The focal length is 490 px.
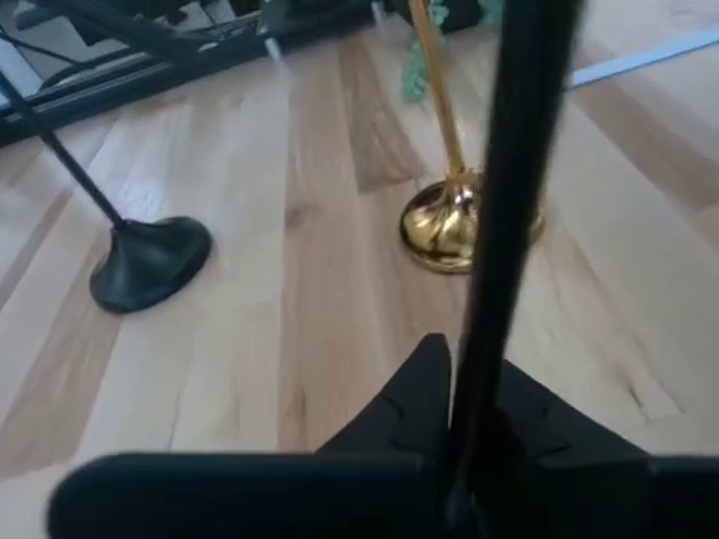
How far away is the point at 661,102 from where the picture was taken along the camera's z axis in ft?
0.78

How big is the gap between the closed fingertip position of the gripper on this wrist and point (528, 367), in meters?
0.07

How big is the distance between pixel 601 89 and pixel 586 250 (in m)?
0.13

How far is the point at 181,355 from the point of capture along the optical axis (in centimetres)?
22.6

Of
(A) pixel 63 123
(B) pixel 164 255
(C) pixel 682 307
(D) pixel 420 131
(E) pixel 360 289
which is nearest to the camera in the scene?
(C) pixel 682 307

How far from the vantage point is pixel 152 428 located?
0.20 m

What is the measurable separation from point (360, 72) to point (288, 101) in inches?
2.39

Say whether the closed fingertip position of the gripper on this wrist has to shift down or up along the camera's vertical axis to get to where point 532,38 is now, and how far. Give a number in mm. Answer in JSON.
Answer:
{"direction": "up", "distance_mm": 39}

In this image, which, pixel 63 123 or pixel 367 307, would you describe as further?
pixel 63 123

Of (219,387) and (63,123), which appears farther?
(63,123)

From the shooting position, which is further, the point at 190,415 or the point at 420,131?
the point at 420,131

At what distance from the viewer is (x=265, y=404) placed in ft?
0.62

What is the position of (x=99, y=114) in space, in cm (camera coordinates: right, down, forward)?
(-25.9, -15.6, 51.6)

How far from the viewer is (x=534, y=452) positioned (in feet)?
0.19

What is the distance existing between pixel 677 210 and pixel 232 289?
20.3cm

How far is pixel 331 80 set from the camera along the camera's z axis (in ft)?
1.29

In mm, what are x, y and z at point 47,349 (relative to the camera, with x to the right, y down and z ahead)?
(-157, 41, 263)

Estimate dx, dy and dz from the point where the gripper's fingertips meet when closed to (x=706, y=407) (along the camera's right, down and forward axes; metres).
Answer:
(0.079, 0.021, 0.024)

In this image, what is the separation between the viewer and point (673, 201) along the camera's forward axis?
18.9cm

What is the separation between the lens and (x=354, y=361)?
0.19m

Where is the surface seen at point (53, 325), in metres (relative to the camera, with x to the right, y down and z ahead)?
(-0.162, 0.030, 0.276)

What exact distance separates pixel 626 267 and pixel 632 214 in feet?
0.10

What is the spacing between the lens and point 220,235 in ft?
0.93

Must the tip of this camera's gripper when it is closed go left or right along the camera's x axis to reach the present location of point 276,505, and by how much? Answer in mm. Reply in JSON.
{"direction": "left", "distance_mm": 28}

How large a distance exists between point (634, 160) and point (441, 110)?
10.3 centimetres

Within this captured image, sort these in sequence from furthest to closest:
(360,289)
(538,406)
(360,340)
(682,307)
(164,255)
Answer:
(164,255) > (360,289) > (360,340) > (682,307) > (538,406)

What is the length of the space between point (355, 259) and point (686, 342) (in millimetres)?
139
